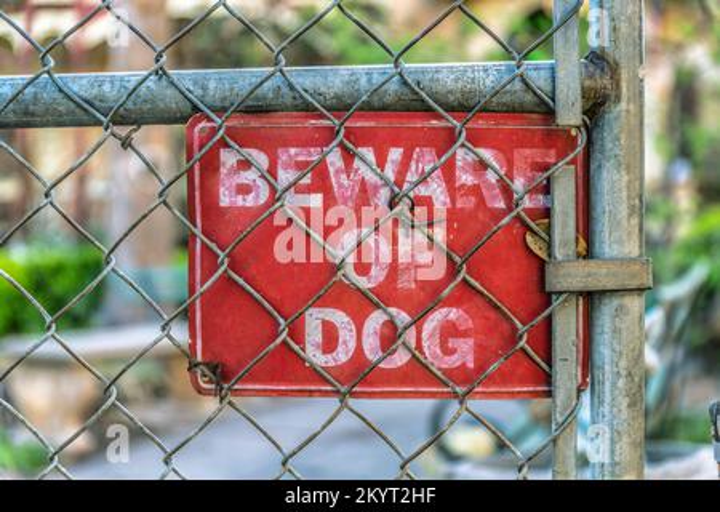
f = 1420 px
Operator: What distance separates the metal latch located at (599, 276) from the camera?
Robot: I'd say 88.7 centimeters.
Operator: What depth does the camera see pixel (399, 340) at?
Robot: About 91.0 centimeters from the camera.
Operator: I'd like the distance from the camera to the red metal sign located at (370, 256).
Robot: It's about 91.0 centimeters away.
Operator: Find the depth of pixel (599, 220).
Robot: Around 89.3 centimeters.
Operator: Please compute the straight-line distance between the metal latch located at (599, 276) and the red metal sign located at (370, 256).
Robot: That's roughly 14.5 centimeters.
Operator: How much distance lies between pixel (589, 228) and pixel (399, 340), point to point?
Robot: I get 14.1 centimeters.
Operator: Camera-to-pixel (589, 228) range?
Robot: Estimated at 90.1 centimeters.
